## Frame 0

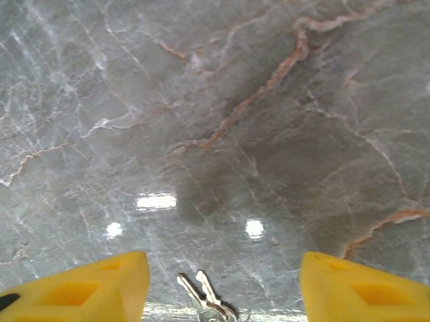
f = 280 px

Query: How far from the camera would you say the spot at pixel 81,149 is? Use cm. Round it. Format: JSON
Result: {"estimate_cm": 11}
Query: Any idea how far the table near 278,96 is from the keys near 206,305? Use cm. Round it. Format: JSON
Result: {"estimate_cm": 9}
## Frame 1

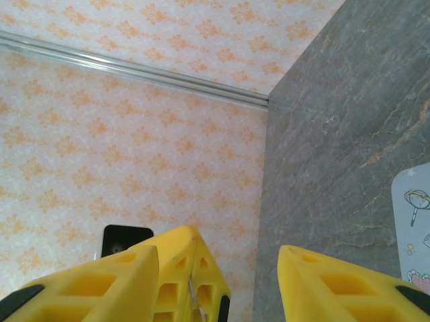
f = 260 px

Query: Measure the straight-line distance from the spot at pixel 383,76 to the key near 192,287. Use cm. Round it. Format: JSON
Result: {"estimate_cm": 35}
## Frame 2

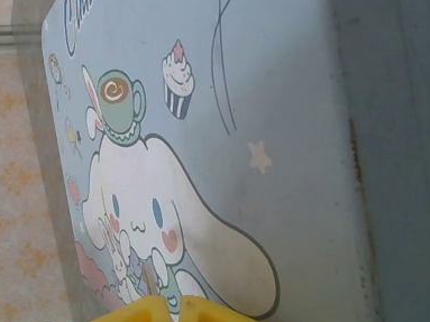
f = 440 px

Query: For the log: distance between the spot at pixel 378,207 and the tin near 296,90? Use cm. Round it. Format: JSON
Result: {"estimate_cm": 2}
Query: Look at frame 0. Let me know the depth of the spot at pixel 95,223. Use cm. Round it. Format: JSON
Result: {"estimate_cm": 12}
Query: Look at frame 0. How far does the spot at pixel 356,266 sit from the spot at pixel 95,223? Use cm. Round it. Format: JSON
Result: {"estimate_cm": 10}
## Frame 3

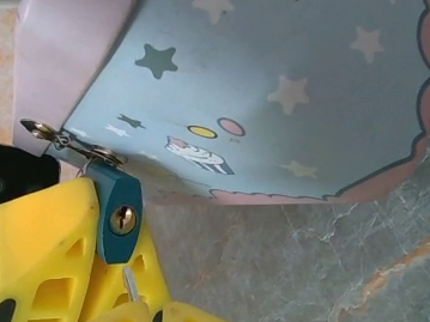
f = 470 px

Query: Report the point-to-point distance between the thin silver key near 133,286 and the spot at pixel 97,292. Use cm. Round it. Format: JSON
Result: {"estimate_cm": 1}
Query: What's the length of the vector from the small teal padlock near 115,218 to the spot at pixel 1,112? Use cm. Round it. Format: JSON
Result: {"estimate_cm": 70}
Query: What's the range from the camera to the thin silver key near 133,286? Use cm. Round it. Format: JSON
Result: {"estimate_cm": 14}
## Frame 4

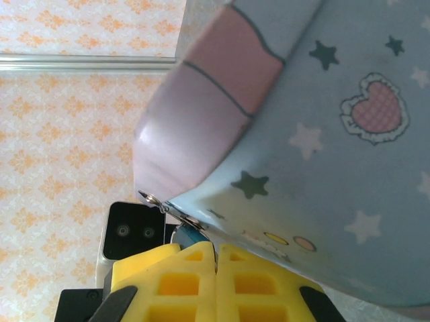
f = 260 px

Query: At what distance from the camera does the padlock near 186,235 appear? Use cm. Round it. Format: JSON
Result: {"estimate_cm": 11}
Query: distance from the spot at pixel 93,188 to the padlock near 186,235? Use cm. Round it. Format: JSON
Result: {"estimate_cm": 65}
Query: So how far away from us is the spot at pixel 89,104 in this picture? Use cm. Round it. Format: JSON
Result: {"estimate_cm": 72}
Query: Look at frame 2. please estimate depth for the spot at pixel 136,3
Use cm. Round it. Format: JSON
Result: {"estimate_cm": 11}
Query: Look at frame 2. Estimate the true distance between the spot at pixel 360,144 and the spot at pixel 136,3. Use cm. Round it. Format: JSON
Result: {"estimate_cm": 7}
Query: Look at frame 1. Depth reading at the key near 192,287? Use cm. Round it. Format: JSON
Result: {"estimate_cm": 12}
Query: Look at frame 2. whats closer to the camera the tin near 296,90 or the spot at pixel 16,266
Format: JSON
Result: {"estimate": "tin near 296,90"}
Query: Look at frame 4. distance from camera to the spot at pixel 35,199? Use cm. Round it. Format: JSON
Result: {"estimate_cm": 64}
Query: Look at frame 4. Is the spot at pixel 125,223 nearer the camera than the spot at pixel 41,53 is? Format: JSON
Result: {"estimate": true}
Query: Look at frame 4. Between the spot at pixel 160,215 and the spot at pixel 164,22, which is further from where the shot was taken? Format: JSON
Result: {"estimate": "spot at pixel 164,22"}
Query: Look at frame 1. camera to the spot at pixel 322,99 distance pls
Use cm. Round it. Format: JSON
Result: {"estimate_cm": 48}
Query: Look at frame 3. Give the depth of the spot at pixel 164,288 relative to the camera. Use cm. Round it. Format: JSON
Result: {"estimate_cm": 14}
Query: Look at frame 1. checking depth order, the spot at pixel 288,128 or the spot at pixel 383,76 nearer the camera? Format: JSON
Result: {"estimate": "spot at pixel 383,76"}
